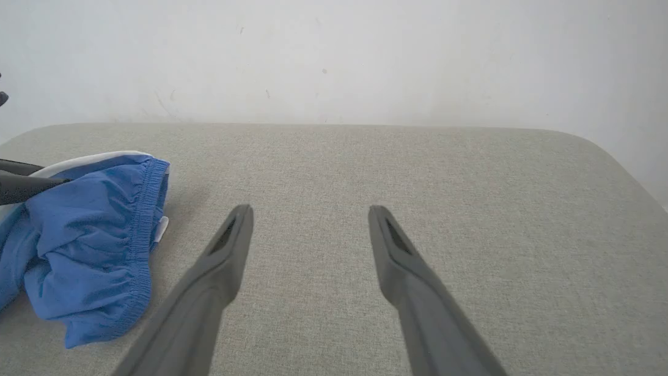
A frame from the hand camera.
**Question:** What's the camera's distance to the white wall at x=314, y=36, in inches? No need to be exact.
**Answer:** It's roughly 21 inches from the lens.

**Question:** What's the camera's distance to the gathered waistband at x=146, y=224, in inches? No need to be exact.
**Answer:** It's roughly 11 inches from the lens.

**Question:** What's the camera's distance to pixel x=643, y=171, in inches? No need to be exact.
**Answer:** It's roughly 27 inches from the lens.

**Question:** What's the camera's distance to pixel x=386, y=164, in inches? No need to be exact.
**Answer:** It's roughly 16 inches from the lens.

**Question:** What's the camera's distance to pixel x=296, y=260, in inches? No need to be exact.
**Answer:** It's roughly 12 inches from the lens.

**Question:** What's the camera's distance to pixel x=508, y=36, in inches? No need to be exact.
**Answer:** It's roughly 20 inches from the lens.

